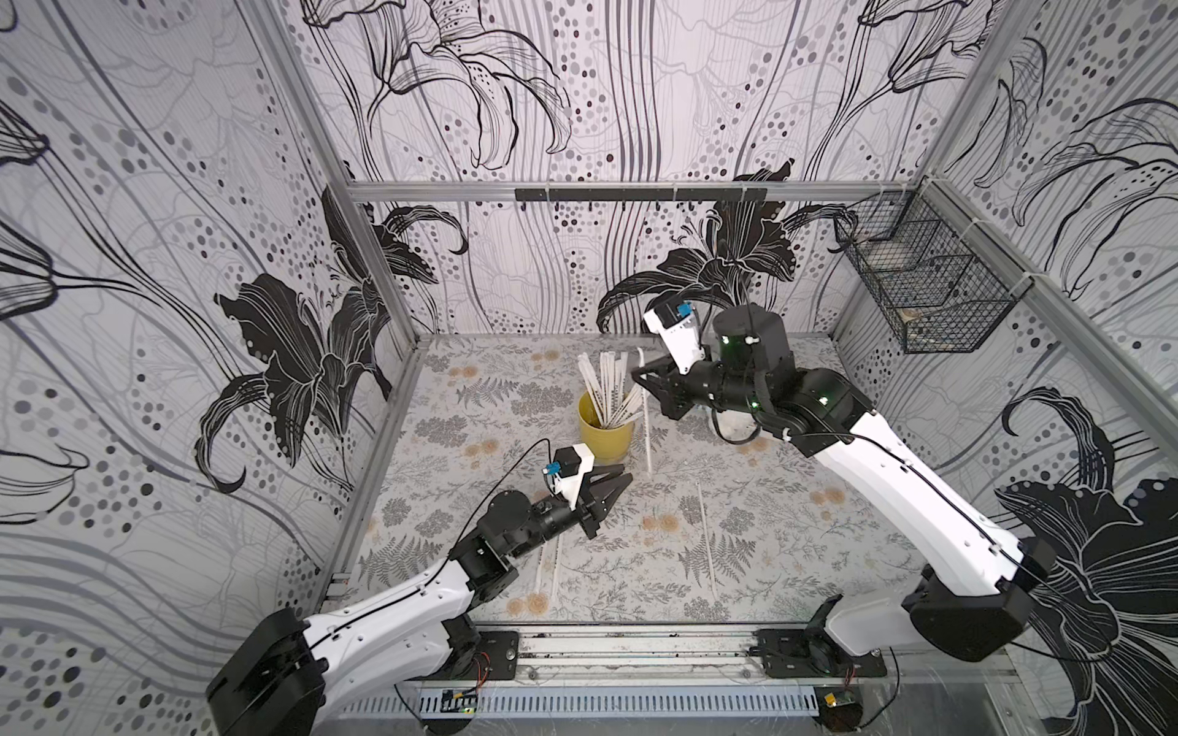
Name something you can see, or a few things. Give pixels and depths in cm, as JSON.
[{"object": "black hook rail", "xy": [519, 194], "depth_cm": 92.1}, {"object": "aluminium frame post", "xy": [267, 19], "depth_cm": 70.1}, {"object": "white slotted cable duct", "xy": [735, 703], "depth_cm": 71.2}, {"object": "horizontal aluminium back bar", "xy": [631, 191], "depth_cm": 95.1}, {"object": "aluminium base rail", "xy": [543, 654], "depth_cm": 76.5}, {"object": "black wire basket", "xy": [934, 270], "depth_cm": 91.1}]
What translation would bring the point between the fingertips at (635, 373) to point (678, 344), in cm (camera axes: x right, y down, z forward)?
4.6, -3.6, -9.8
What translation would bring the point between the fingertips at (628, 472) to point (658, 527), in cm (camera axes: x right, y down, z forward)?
7.2, 15.3, 20.0
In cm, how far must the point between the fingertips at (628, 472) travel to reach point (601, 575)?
27.0
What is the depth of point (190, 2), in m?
0.60
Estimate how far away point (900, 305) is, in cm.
86.4
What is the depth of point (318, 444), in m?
0.88
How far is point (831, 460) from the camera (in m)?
0.45
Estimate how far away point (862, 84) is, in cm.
80.9
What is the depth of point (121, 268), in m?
0.51
